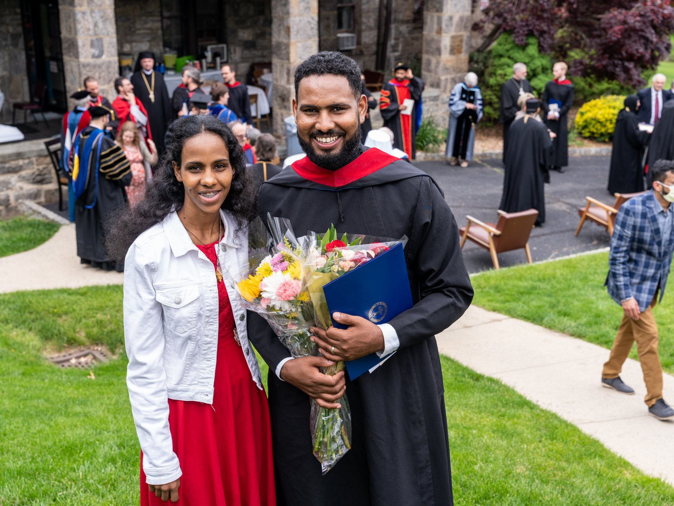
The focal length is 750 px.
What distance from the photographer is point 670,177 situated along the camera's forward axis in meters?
5.79

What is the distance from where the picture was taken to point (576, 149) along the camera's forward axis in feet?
55.0

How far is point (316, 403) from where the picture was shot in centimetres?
271

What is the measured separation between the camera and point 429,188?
107 inches

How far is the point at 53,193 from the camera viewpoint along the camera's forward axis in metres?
11.9

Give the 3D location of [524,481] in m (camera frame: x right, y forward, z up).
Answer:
(1.09, 4.37, -1.33)

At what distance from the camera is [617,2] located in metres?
17.9

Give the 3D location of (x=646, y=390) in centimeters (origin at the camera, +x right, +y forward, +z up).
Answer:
(270, 658, -120)

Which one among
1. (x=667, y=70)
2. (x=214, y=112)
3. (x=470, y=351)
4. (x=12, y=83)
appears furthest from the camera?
(x=667, y=70)

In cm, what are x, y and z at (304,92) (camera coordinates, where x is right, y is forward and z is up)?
(-12, 267, 57)

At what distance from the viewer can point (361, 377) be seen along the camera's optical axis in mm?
2692

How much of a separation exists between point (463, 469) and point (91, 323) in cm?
429

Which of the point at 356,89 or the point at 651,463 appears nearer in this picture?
the point at 356,89

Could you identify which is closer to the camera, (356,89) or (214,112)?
(356,89)

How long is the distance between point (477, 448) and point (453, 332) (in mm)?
2834

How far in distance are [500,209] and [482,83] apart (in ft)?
23.5

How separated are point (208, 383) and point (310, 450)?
460 millimetres

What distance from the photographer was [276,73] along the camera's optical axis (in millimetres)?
14186

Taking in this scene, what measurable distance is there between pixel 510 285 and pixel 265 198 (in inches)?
251

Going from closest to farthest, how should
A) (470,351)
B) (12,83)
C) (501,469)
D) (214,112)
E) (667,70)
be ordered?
1. (501,469)
2. (470,351)
3. (214,112)
4. (12,83)
5. (667,70)

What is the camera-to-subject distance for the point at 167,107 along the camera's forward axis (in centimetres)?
1273

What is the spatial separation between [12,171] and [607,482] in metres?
9.80

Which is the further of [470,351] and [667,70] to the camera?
[667,70]
